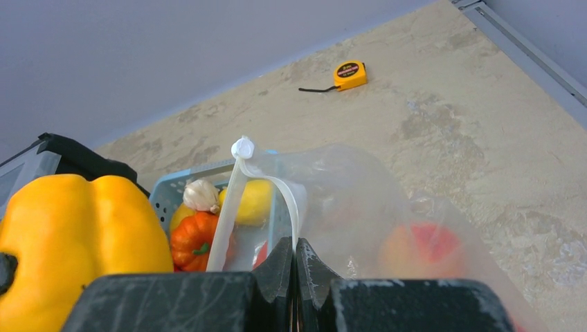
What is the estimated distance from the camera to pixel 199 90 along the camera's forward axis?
717mm

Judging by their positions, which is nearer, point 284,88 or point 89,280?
point 89,280

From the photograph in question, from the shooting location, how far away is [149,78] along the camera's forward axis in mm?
683

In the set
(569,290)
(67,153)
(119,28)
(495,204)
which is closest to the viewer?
(569,290)

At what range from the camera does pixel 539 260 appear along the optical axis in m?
0.284

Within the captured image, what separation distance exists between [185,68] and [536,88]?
25.40 inches

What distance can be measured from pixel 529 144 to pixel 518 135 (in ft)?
0.056

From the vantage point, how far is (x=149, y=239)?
0.481ft

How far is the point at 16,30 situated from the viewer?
58.3cm

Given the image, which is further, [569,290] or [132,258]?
[569,290]

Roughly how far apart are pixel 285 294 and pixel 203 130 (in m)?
0.608

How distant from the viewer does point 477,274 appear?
293 mm

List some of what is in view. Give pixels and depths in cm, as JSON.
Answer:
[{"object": "orange-red fruit", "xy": [414, 249], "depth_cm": 31.8}, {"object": "small pumpkin", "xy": [196, 238], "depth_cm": 37.0}]

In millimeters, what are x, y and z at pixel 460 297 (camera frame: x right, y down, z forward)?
(17, 14, 32)

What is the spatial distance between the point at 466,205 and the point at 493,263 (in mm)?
69

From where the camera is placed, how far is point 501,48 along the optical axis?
0.454 meters

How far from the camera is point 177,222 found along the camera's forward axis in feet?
1.398

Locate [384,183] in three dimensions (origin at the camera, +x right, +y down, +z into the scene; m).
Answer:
(0.111, 0.018, 0.390)
